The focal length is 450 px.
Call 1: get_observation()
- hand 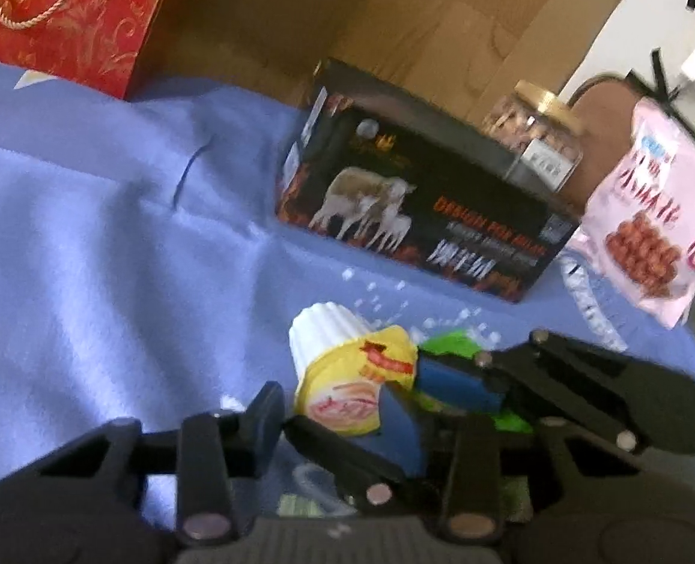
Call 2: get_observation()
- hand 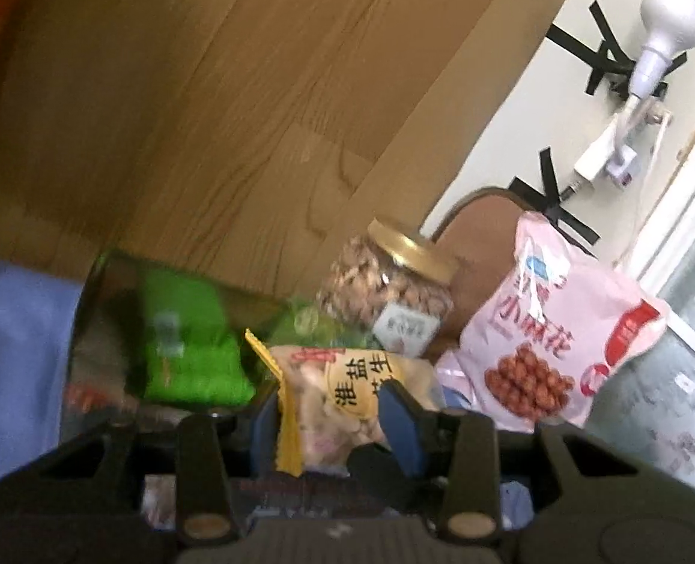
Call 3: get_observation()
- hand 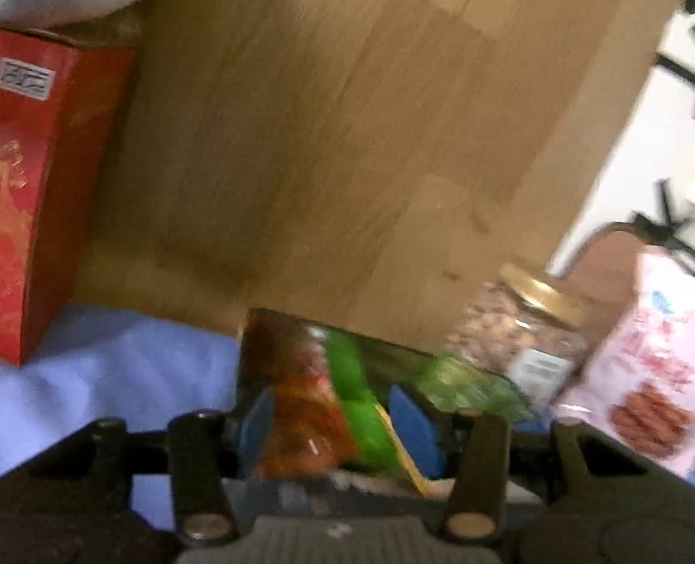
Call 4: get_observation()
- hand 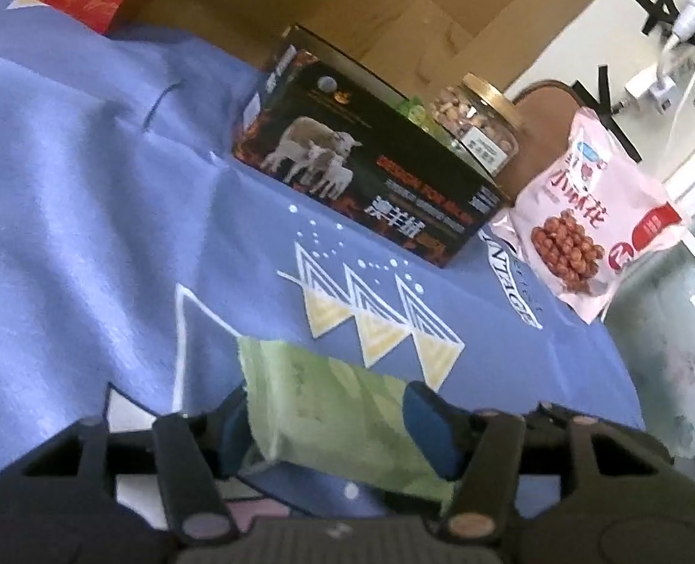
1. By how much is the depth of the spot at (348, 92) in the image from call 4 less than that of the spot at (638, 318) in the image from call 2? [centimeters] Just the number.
19.2
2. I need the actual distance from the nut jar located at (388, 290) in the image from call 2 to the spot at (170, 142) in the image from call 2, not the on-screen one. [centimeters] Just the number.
20.6
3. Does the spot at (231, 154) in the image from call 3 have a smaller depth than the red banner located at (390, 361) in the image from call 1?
no
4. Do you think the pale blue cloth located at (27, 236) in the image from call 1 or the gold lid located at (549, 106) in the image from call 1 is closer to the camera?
pale blue cloth
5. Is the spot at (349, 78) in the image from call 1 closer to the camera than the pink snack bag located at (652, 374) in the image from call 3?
yes
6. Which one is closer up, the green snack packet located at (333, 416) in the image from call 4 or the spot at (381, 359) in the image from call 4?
green snack packet located at (333, 416) in the image from call 4
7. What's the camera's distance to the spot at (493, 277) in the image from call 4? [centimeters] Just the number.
45.2
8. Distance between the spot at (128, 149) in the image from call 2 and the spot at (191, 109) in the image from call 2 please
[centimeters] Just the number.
5.7
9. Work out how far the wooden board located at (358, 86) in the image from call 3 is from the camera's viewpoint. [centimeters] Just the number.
30.1
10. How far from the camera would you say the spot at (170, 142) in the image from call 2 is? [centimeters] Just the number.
30.9
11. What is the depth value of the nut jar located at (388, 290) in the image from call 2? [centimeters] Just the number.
35.6
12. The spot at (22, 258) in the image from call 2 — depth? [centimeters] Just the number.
29.7
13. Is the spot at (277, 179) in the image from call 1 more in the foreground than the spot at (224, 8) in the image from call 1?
yes
